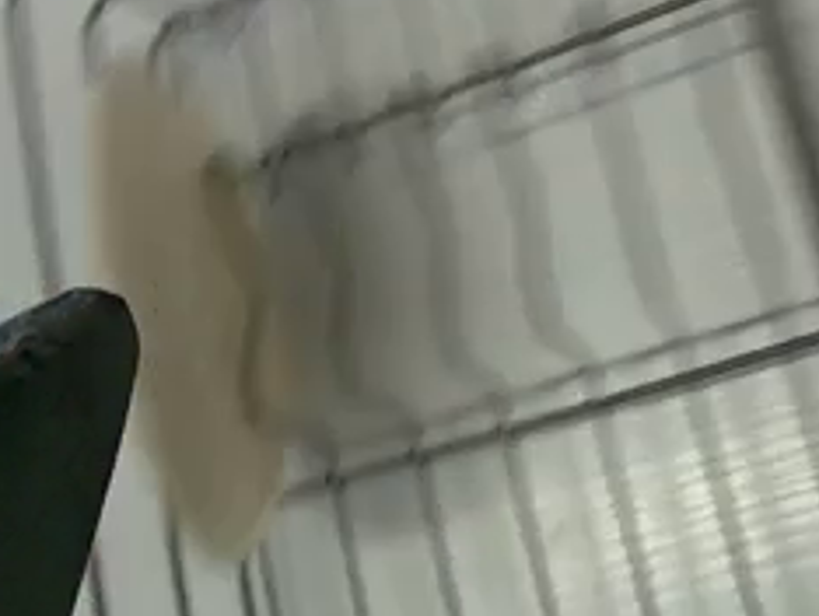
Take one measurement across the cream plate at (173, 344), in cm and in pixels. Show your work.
Actual size ~ 14.3 cm
Edges: (136, 63), (245, 555)
Apparent size = sqrt((245 - 136)**2 + (555 - 63)**2) = 504 px
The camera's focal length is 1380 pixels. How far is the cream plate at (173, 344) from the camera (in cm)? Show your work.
Distance from the camera = focal length * actual size / apparent size = 1380 * 14.3 / 504 = 39.2 cm
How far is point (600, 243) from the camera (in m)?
0.438
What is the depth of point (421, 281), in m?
0.461
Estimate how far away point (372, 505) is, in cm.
45.3
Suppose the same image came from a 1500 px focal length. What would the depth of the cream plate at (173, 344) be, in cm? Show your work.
Distance from the camera = focal length * actual size / apparent size = 1500 * 14.3 / 504 = 42.6 cm
